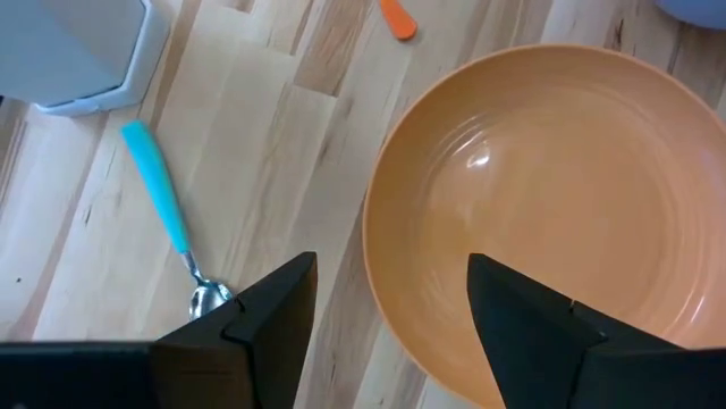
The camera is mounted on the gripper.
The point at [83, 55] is 6.3 centimetres above the tabletop.
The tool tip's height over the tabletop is 16.9 centimetres.
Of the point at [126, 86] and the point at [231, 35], the point at [126, 86] is higher.
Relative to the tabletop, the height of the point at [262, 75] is 0.0 centimetres.
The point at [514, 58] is 2.9 centimetres above the tabletop.
